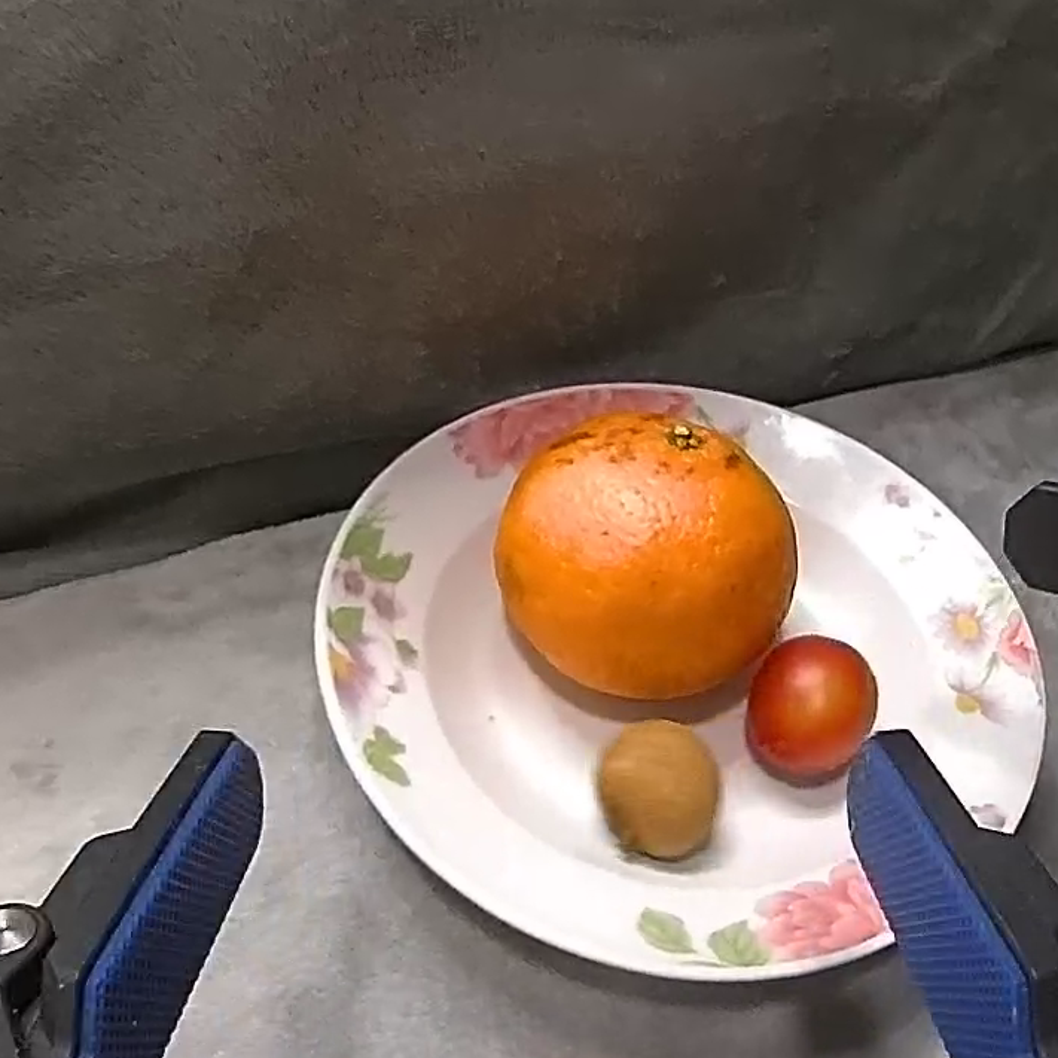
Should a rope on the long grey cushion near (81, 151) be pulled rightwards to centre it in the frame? Yes.
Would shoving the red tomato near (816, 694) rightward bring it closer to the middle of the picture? No.
